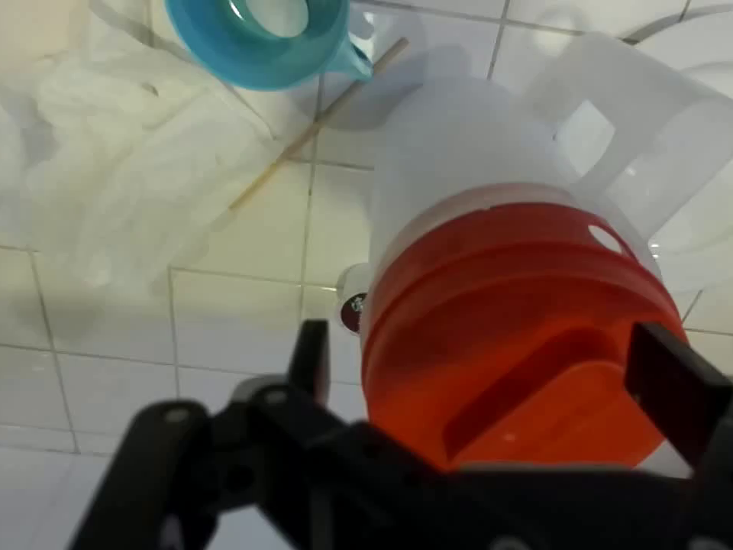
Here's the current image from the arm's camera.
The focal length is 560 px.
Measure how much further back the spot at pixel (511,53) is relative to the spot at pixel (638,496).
0.280 metres
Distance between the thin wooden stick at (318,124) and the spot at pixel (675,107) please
0.256 metres
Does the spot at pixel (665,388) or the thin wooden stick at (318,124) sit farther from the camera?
the thin wooden stick at (318,124)
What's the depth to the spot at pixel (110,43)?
0.366 metres
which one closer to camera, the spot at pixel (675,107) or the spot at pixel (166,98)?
the spot at pixel (675,107)
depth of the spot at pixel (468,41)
0.366 metres
